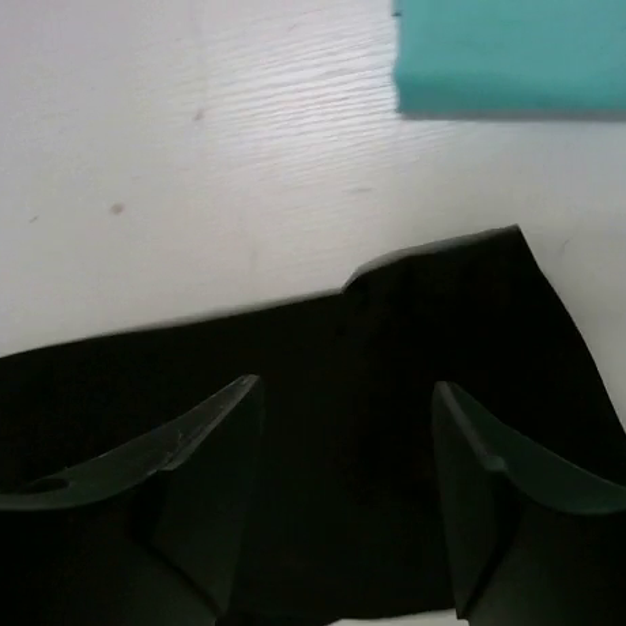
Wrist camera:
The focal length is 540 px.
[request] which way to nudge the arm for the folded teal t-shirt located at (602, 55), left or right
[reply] Right.
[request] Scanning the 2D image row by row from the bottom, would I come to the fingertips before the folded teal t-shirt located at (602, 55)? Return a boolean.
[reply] True.
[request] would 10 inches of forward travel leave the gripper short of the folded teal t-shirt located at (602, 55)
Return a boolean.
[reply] False
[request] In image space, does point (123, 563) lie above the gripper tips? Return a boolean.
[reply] False.
